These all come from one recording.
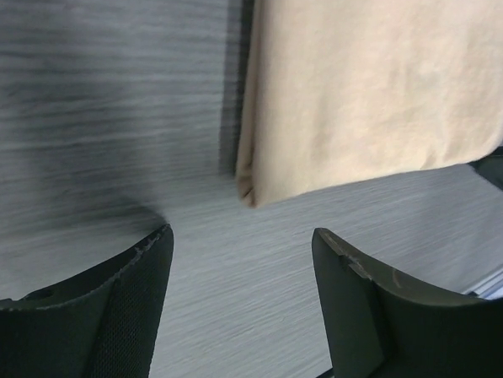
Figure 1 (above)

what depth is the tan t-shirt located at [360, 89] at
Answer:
~15.8 cm.
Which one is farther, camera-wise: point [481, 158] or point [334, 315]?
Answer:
Point [481, 158].
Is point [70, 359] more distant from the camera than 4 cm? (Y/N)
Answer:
Y.
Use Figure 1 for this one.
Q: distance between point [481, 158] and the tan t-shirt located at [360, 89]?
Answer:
~14.6 cm.
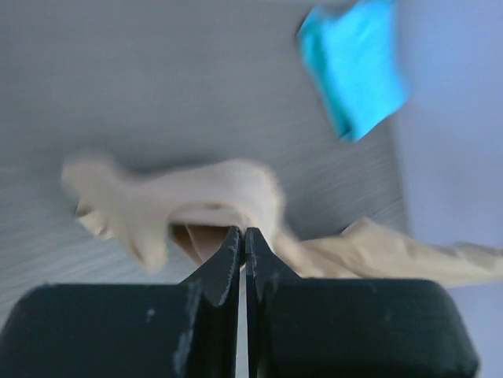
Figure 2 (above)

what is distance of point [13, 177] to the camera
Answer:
~29.8 cm.
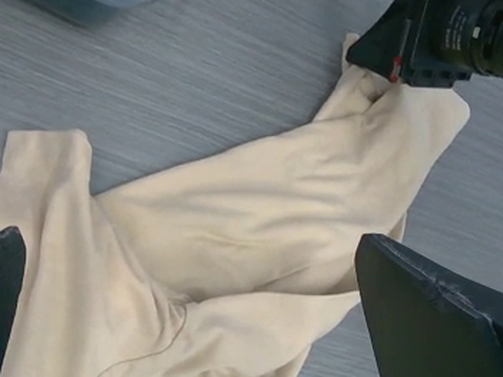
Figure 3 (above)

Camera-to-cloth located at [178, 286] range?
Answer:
~40.0 cm.
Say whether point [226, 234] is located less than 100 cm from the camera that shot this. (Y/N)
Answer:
Y.
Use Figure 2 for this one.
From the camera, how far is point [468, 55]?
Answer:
~55.0 cm.
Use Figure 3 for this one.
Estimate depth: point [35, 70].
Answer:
~38.7 cm.
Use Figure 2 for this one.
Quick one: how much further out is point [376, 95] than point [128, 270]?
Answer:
~20.1 cm.
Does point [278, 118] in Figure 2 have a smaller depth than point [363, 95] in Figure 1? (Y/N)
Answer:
N.
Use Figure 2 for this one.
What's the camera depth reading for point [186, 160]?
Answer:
~39.4 cm.
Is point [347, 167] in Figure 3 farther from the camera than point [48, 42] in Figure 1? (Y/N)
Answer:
Y.
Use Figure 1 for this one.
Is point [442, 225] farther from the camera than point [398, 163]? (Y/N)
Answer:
Y.
